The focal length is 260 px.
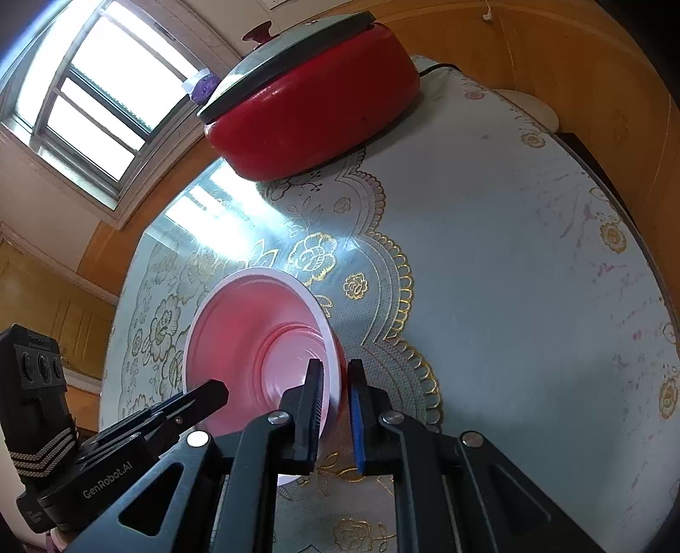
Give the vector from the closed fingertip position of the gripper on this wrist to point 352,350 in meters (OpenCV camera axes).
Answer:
(0.010, 0.000, 0.047)

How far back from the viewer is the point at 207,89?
774 millimetres

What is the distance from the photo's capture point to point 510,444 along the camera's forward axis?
10.2 cm

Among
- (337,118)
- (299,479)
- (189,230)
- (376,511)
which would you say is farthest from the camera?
(189,230)

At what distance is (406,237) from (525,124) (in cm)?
19.5

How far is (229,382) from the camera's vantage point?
0.501 ft

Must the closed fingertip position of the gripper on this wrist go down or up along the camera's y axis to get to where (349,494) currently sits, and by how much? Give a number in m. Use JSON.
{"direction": "down", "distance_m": 0.089}

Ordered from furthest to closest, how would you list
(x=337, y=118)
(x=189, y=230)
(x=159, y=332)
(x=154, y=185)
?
(x=154, y=185) → (x=189, y=230) → (x=159, y=332) → (x=337, y=118)

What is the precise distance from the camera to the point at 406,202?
205 mm

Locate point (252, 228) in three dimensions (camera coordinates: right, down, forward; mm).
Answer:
(-102, -84, 307)

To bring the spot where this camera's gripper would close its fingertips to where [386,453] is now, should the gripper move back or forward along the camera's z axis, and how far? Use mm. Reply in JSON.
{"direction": "back", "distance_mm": 65}

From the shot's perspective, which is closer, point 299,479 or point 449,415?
point 449,415

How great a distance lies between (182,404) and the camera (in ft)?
0.396

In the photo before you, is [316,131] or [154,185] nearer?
[316,131]

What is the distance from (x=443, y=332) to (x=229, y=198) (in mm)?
390

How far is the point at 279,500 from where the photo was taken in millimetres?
150

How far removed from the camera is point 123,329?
46.0 cm

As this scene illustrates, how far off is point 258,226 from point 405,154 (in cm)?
18.8

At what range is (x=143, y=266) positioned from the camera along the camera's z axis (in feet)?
1.772

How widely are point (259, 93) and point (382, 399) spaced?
0.942 feet

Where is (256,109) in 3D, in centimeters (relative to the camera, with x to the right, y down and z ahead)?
(-8.2, -19.5, 21.5)

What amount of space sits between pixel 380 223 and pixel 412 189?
1.72 inches

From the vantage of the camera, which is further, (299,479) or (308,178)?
(308,178)

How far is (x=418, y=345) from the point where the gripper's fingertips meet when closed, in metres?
0.057

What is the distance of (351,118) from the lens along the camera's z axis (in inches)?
9.13

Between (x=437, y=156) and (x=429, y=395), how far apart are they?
20.6cm

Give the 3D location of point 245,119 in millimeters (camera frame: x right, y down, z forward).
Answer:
(-97, -193, 226)
